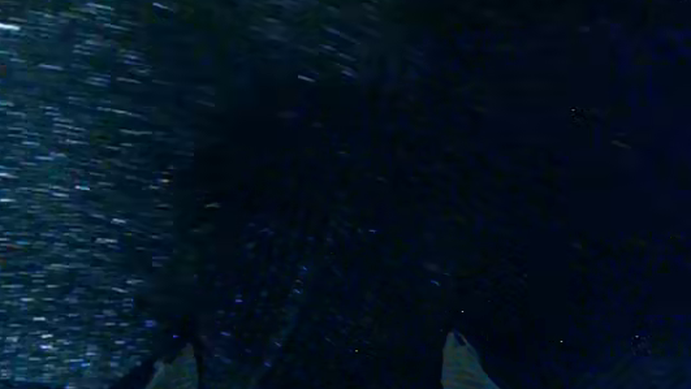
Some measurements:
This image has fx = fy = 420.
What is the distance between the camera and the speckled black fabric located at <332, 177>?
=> Seen from the camera, the speckled black fabric located at <332, 177> lies at a depth of 3.2 inches.
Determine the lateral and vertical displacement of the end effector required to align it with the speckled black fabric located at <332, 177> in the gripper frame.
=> To line the gripper up with the speckled black fabric located at <332, 177>, it should move 0.1 inches to the right and 1.7 inches up.
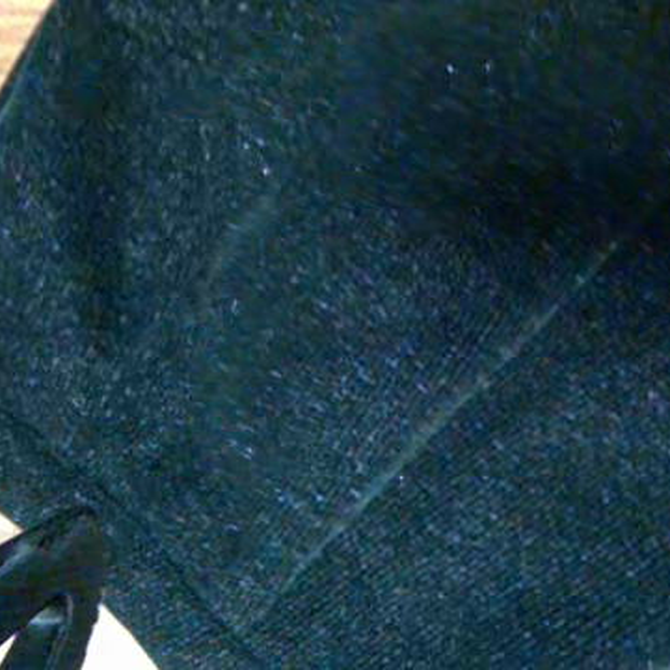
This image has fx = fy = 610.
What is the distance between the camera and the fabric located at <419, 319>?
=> Seen from the camera, the fabric located at <419, 319> lies at a depth of 8.9 inches.
